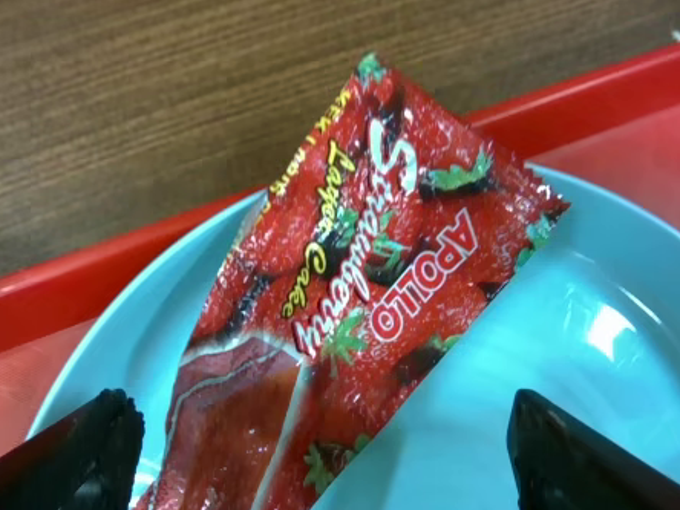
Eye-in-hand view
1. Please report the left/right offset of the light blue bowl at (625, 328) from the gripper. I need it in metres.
0.077 to the right
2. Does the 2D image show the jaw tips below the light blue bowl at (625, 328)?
yes
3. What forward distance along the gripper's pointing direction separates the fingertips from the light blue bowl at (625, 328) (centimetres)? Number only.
3.2
